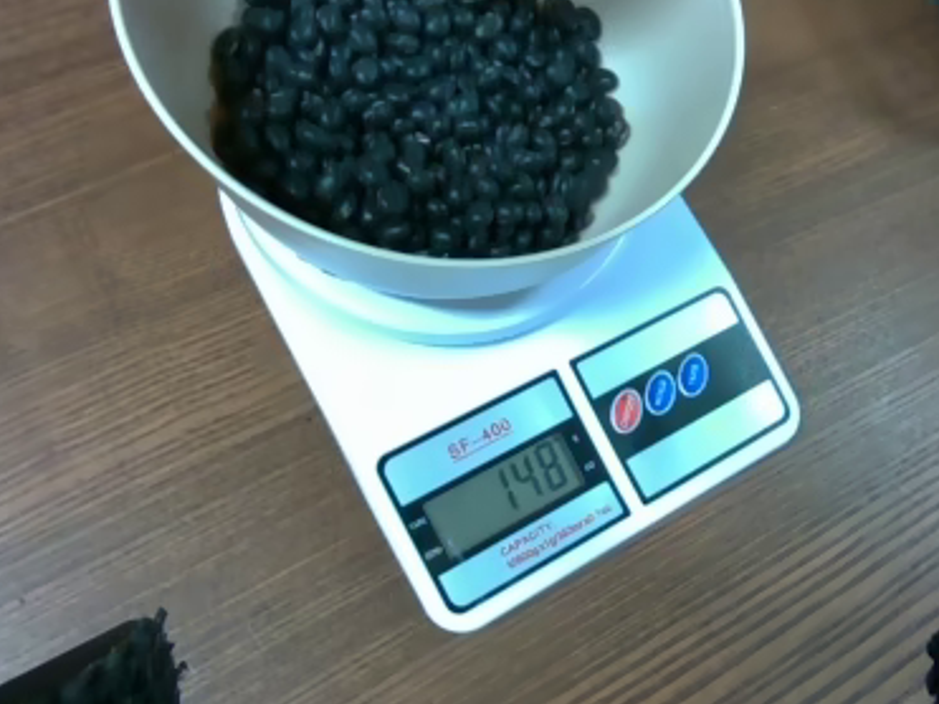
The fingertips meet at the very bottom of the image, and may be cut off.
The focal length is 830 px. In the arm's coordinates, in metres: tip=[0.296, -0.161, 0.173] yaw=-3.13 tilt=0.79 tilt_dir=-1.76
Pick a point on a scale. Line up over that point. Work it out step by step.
Scale: at (522, 482)
Spot straight below the gripper: (465, 653)
Offset right in the picture ~ 0.016 m
Offset up in the picture ~ 0.054 m
Picture right, in the arm's axes = (cos(yaw), sin(yaw)) = (cos(-3.13), sin(-3.13)) = (-1.000, -0.012)
Picture up, in the arm's axes = (-sin(yaw), cos(yaw)) = (0.012, -1.000)
Move = offset right * picture right + offset up * picture up = 0.016 * (-1.000, -0.012) + 0.054 * (0.012, -1.000) = (-0.015, -0.054) m
New position = tip + move = (0.296, -0.161) + (-0.015, -0.054) = (0.281, -0.215) m
Length of the move = sqrt((-0.015)**2 + (-0.054)**2) = 0.056 m
Lined up to begin with (within 0.02 m)? 0.056 >= 0.02, so no
